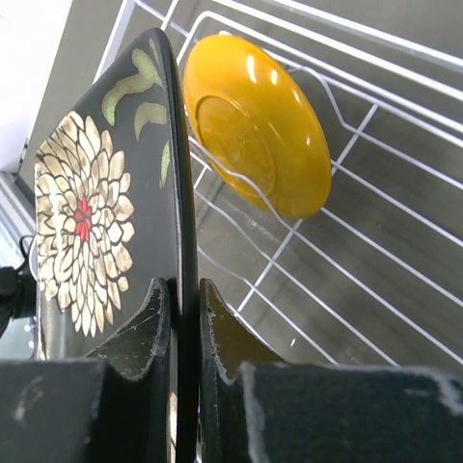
Prompt: Would you be wrong to say the dish rack at (389,279) is in neither the centre nor the right of the picture?
Response: yes

Prompt: Is less or more of the dish rack at (389,279) found on the photo's right half than on its left half?
Response: more

